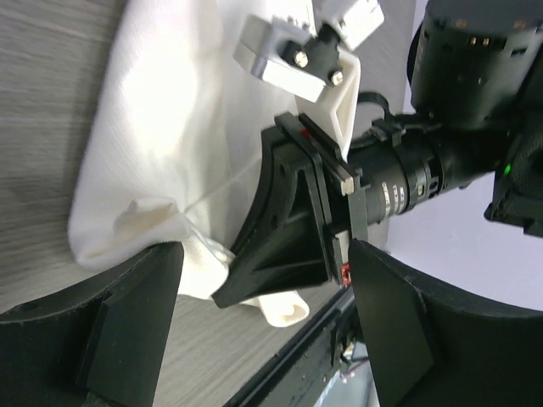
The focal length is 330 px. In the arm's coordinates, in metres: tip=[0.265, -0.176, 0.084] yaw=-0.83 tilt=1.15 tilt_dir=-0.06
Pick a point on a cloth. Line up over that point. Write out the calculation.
Cloth: pixel (170, 167)
Where the gripper would land: (191, 232)
Error right in the image ≈ 0.012 m (measured in the arm's xy plane; from this camera angle, the point appears left of the landing spot)
Error up in the image ≈ 0.031 m
Image right, in the arm's axes = (cos(yaw), sin(yaw)) = (cos(-0.83), sin(-0.83)) = (0.675, -0.738)
Image up, in the arm's axes = (-sin(yaw), cos(yaw)) = (0.738, 0.675)
Move = error right * image right + error up * image up = 0.012 * (0.675, -0.738) + 0.031 * (0.738, 0.675) = (0.031, 0.012) m
Target = tip + move = (0.265, -0.176) + (0.031, 0.012) = (0.296, -0.164) m
Distance to move = sqrt(0.031^2 + 0.012^2) = 0.033 m
Lined up already (within 0.02 m)? 0.033 >= 0.02, so no
